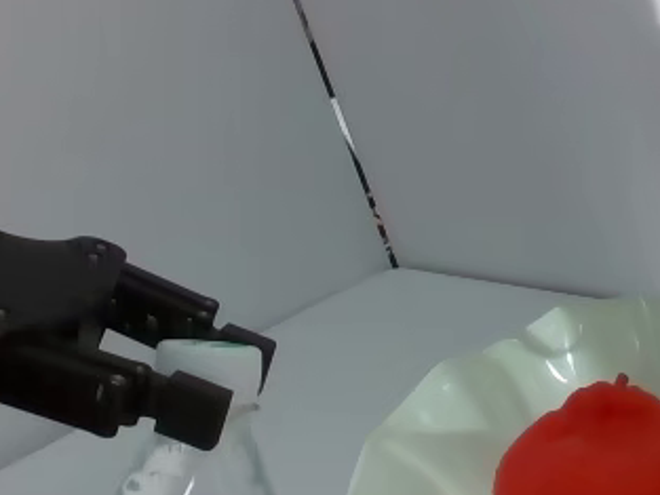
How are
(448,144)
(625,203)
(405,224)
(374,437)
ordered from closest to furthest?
(374,437), (625,203), (448,144), (405,224)

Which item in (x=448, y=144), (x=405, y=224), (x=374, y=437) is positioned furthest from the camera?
(x=405, y=224)

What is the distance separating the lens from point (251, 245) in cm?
95.9

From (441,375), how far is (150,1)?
42.3 centimetres

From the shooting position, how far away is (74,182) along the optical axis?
90.0 cm

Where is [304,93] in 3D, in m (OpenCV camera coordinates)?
(-0.019, -0.115, 0.964)

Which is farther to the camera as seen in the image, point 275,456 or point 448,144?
point 448,144

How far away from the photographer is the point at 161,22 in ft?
2.998

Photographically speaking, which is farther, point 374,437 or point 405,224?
point 405,224

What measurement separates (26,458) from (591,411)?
510 mm

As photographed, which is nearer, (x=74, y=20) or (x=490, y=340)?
(x=490, y=340)

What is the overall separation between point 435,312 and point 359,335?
55 millimetres

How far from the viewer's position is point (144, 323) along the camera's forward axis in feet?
1.256

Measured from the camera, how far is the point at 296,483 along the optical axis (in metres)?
0.686

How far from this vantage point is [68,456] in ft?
2.830

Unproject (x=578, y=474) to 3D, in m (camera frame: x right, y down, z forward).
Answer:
(0.091, 0.083, 0.459)

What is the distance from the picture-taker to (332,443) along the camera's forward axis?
722mm

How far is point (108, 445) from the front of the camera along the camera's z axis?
0.853 metres

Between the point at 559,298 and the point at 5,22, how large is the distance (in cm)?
40.6

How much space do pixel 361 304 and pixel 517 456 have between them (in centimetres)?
46.3

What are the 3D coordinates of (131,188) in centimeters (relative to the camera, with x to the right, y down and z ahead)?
(-13.9, -4.1, 91.7)

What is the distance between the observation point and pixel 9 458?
912 millimetres

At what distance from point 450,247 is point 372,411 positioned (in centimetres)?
20.8
